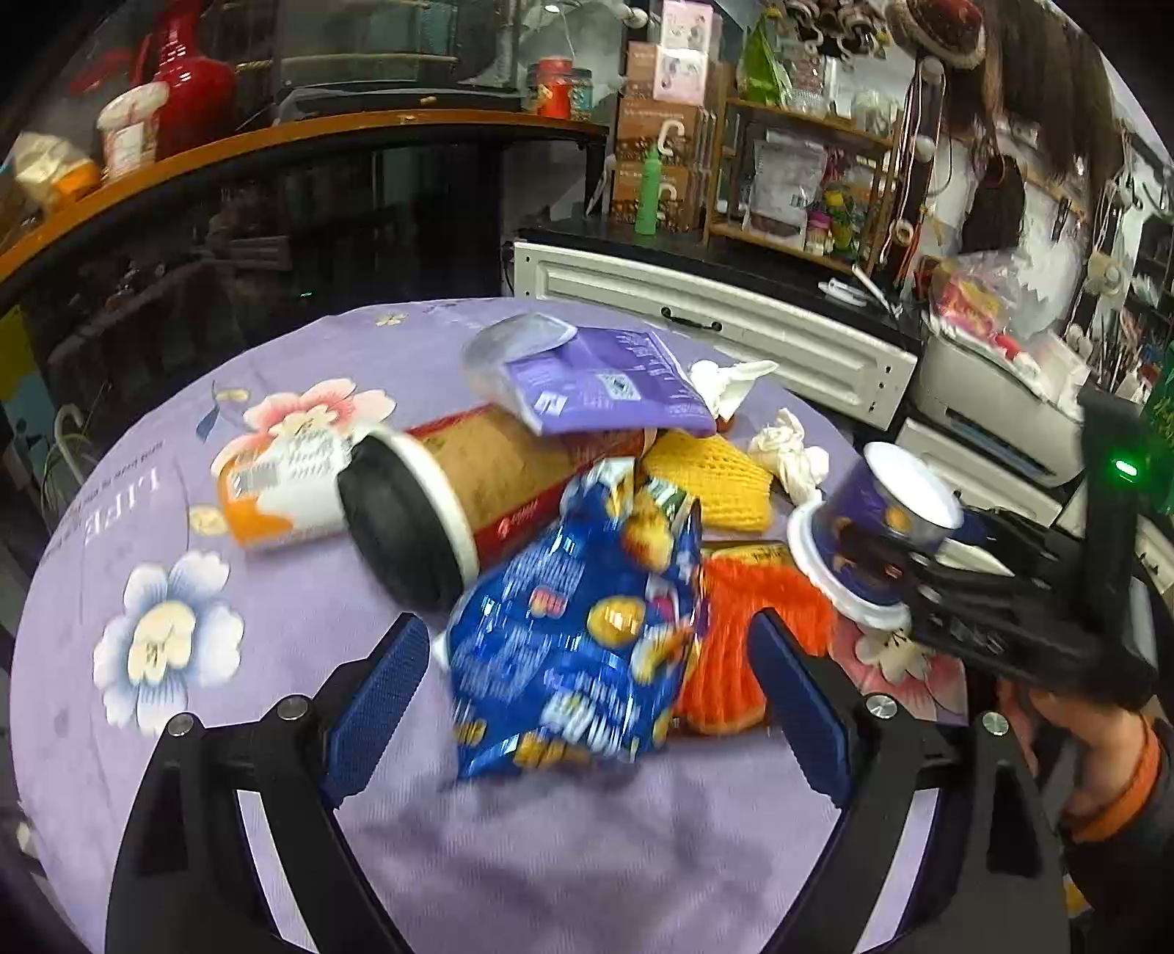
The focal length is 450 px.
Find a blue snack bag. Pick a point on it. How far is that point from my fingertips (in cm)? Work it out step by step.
Where the fingertips would meet: pixel (587, 610), depth ≈ 13.1 cm
Blue snack bag: pixel (572, 643), depth ≈ 13.5 cm
Ahead = object depth − fingertip depth = 13.5 − 13.1 = 0.4 cm
Right of the fingertips ≈ -0.5 cm
Down from the fingertips ≈ 1.2 cm
Total distance = √(ahead² + right² + down²) = √(0.4² + (-0.5)² + 1.2²) = 1.4 cm
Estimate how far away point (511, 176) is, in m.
1.121
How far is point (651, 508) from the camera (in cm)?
15.6
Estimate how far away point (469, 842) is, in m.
0.133
